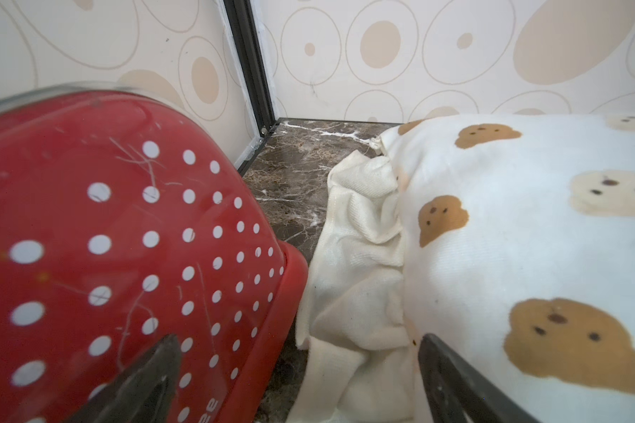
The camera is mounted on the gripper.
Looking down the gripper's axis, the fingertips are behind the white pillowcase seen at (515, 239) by 4 cm.
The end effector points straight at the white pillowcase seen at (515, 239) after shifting 11 cm right and 2 cm up.
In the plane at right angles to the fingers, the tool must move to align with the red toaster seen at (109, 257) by 7 cm left and 4 cm up.
